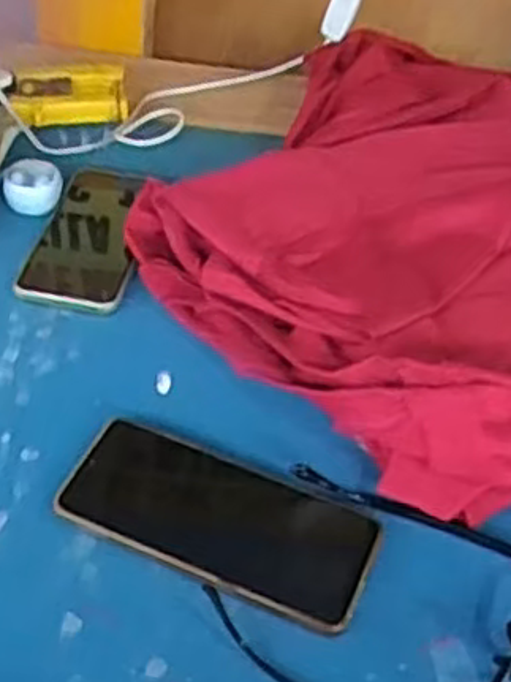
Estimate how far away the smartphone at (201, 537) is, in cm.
53.5
